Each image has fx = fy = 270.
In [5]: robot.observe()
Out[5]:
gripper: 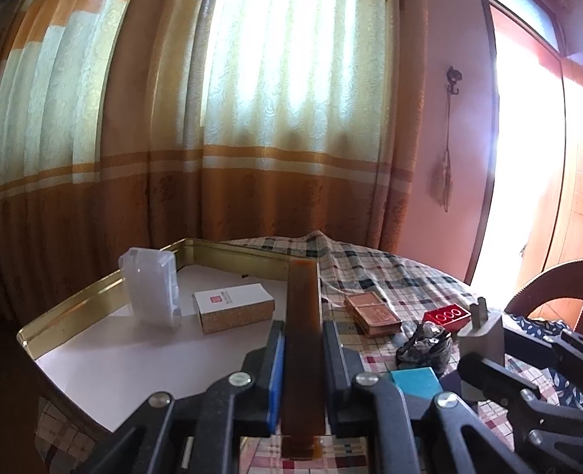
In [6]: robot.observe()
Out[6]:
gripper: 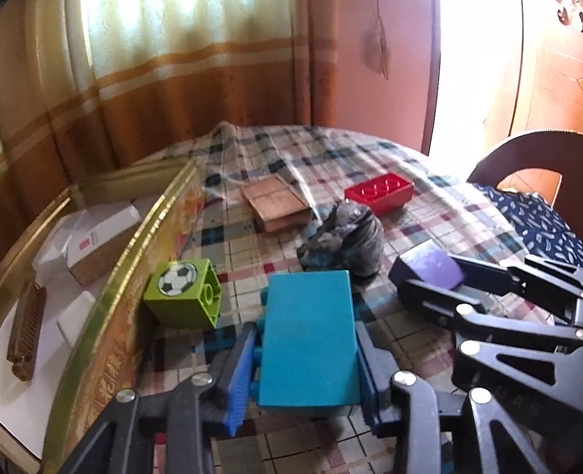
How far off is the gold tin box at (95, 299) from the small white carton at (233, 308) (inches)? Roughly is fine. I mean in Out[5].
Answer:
6 in
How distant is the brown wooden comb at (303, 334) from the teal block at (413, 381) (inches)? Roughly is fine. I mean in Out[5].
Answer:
5 in
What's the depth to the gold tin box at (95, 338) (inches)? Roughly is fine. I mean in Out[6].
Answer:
4 in
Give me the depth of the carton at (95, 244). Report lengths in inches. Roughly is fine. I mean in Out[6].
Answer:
7 in
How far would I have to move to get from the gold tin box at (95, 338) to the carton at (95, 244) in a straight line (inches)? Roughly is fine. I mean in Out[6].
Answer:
5 in
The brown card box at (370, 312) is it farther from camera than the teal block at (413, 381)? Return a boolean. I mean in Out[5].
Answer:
True
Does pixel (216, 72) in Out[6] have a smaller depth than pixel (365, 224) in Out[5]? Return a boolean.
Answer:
True
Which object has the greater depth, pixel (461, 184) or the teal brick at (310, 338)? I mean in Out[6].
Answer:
Pixel (461, 184)
